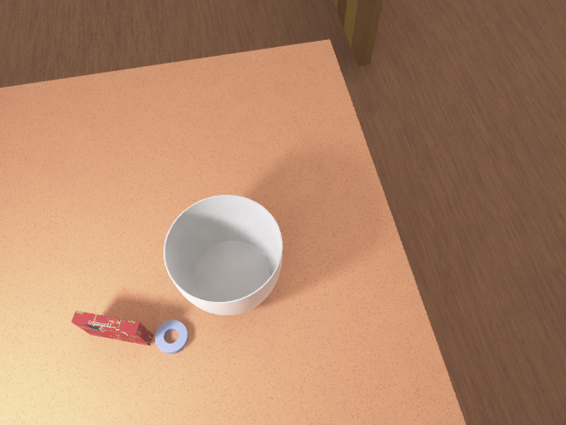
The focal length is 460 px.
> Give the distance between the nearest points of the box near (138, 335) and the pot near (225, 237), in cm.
approximately 10 cm
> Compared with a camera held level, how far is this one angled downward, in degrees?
approximately 61 deg
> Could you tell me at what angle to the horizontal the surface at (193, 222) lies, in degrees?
approximately 86 deg
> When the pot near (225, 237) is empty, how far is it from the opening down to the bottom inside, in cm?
approximately 16 cm
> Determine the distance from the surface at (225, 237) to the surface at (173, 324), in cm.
approximately 23 cm
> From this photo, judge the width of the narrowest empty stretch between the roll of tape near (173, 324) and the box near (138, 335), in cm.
approximately 1 cm
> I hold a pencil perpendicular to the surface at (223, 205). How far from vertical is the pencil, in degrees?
approximately 88 deg
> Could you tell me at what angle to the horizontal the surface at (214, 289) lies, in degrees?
approximately 0 deg
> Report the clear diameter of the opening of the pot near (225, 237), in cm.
approximately 23 cm
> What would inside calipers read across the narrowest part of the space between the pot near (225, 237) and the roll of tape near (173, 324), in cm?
approximately 5 cm
